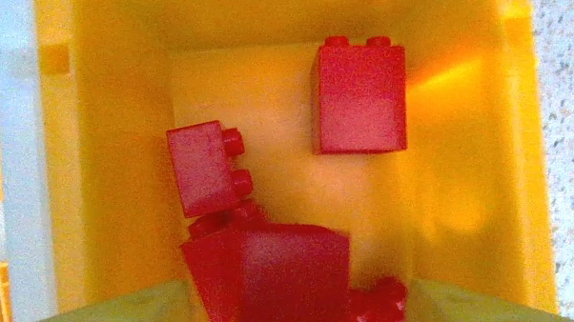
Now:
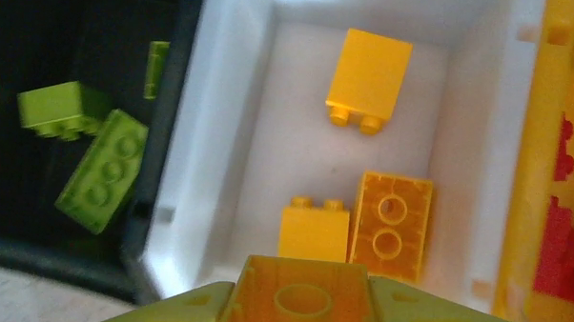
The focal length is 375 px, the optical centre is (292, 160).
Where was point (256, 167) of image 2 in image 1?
out of view
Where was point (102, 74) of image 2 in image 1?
out of view
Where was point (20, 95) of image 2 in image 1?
out of view
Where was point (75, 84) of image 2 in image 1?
out of view
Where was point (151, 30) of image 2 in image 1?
out of view
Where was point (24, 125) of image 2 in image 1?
out of view
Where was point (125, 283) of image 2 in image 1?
out of view
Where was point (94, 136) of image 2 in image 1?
out of view
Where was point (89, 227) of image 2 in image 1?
out of view
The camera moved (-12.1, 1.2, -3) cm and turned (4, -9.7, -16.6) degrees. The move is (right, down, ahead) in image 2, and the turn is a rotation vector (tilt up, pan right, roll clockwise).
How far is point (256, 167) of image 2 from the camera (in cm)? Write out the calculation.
Same point in image 1: out of view, so can't triangulate
Depth ≈ 21.1 cm
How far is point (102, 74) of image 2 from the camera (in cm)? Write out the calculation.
Same point in image 1: out of view, so can't triangulate
Depth ≈ 22.5 cm
